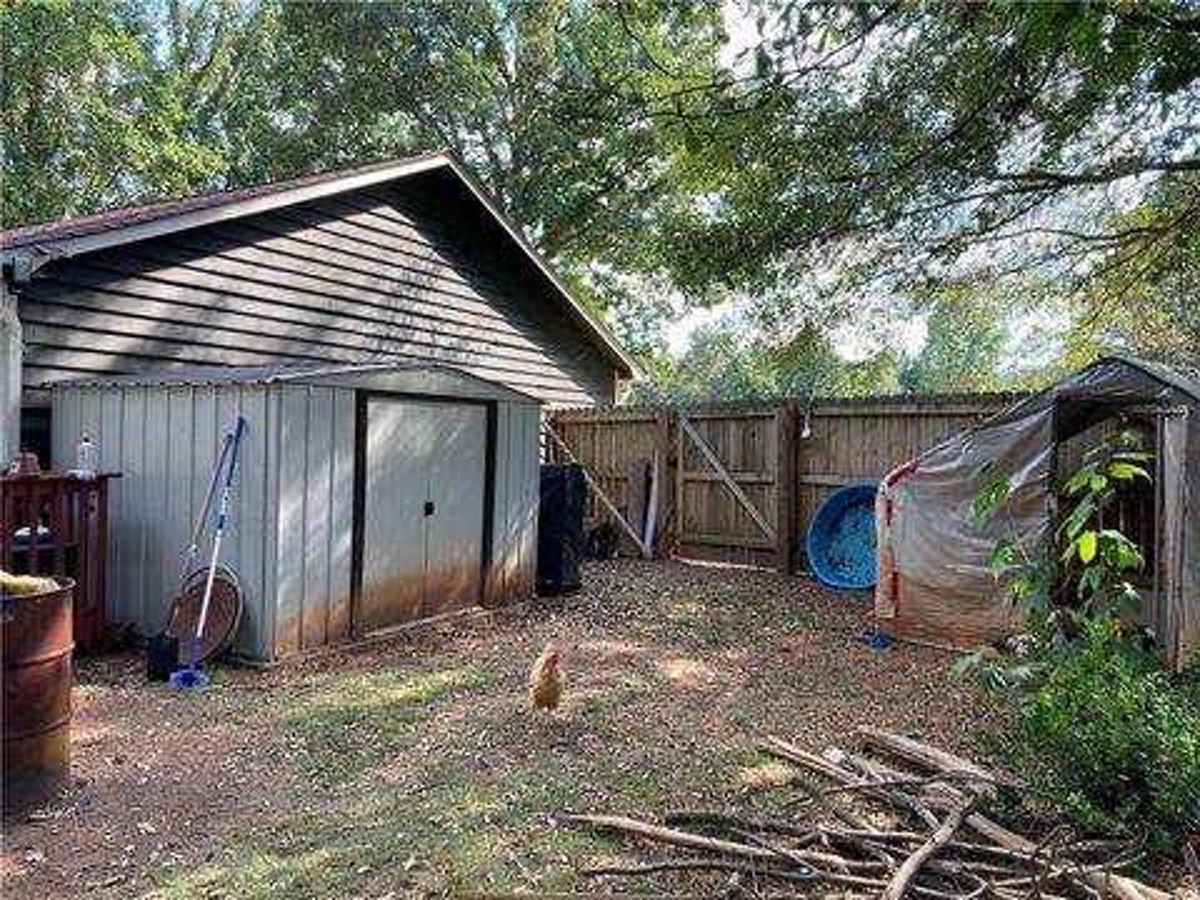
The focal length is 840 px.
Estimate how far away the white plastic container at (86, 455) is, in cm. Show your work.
Edge pixels: (86, 436), (86, 479)
Actual span ≈ 29.8 cm
Apparent span = 479 − 436 = 43 px
Depth = focal length × actual span / apparent span = 840 × 29.8 / 43 = 582.1 cm
